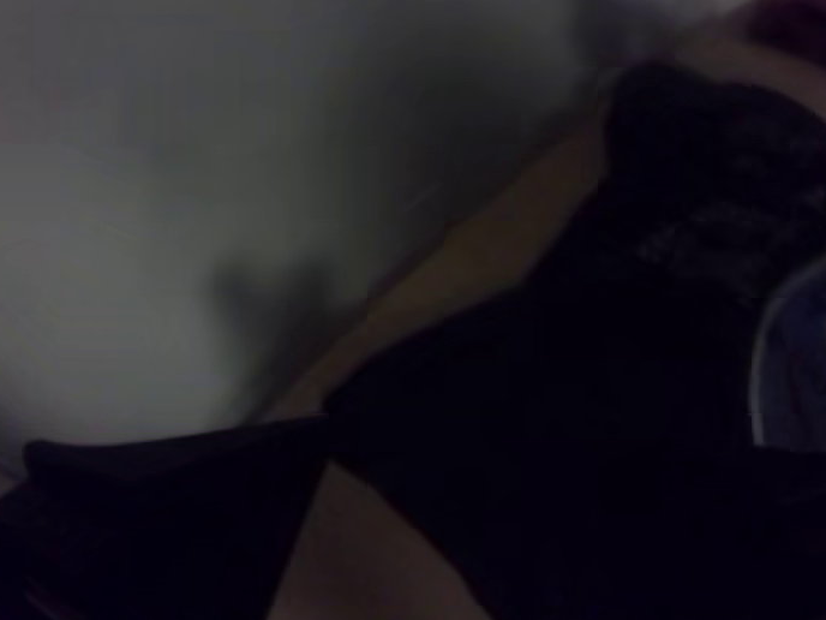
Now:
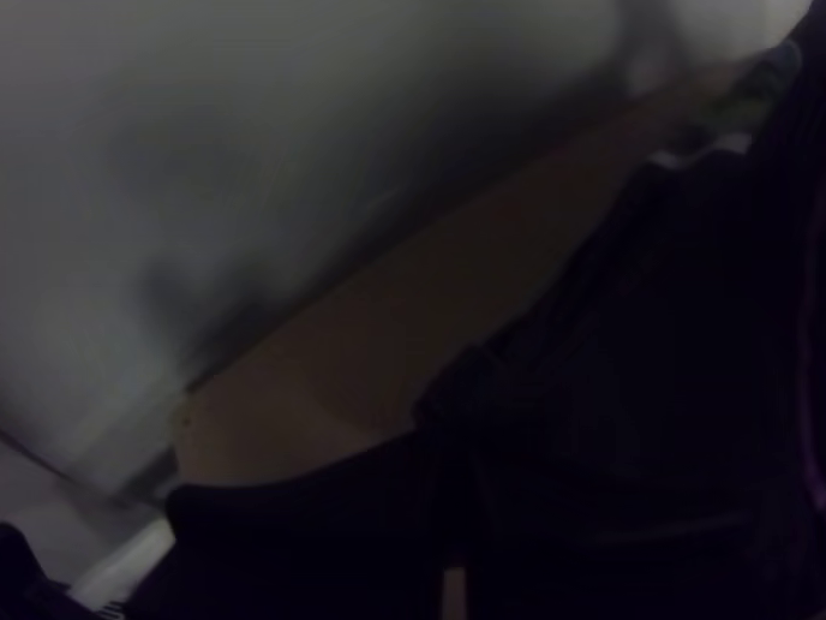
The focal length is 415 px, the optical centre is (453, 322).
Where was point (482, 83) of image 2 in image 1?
[437, 112]
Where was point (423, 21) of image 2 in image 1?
[355, 66]
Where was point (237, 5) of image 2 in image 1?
[162, 105]
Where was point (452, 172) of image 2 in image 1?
[426, 210]
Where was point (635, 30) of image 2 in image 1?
[601, 11]
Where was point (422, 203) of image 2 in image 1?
[401, 248]
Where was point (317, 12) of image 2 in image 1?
[242, 90]
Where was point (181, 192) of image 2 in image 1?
[164, 288]
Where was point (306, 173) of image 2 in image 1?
[277, 246]
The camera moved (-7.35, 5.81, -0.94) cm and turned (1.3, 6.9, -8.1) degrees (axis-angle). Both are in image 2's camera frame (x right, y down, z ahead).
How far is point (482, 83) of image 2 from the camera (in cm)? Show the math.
Same point in image 1: (437, 112)
Lens distortion: too large to triangulate
Depth ≈ 45.7 cm
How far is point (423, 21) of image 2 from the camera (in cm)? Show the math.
Same point in image 1: (355, 66)
Lens distortion: too large to triangulate
Depth ≈ 36.7 cm
